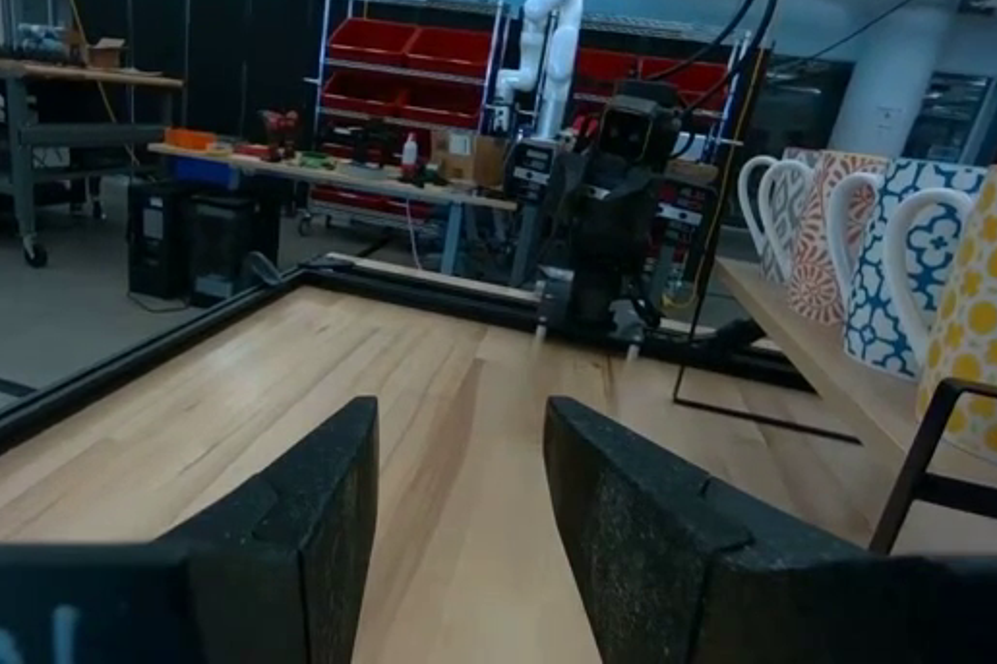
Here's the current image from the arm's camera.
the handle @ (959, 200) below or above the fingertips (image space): above
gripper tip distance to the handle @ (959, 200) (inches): 11.0
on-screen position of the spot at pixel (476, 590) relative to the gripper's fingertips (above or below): below
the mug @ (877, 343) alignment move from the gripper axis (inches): right by 9.2; down by 2.6
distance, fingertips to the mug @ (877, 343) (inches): 12.7
